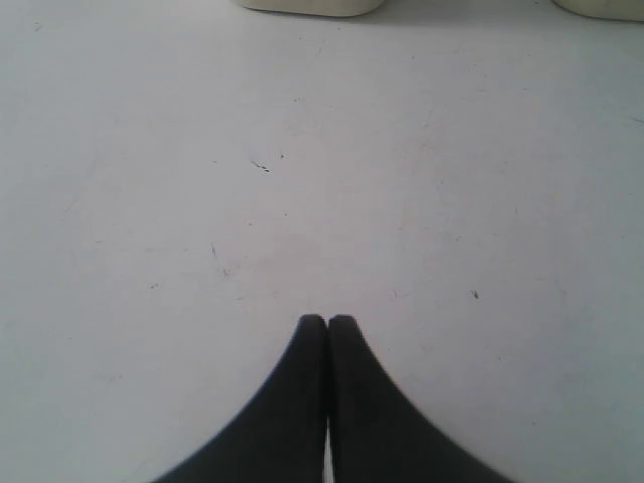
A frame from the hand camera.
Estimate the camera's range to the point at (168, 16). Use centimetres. 44.9 centimetres
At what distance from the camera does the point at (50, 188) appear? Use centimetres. 29.9 centimetres
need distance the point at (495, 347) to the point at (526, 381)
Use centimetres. 1.9 centimetres
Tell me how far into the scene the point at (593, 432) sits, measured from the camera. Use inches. 8.3 inches
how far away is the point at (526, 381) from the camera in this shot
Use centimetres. 22.3 centimetres
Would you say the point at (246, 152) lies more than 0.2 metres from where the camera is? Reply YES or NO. YES
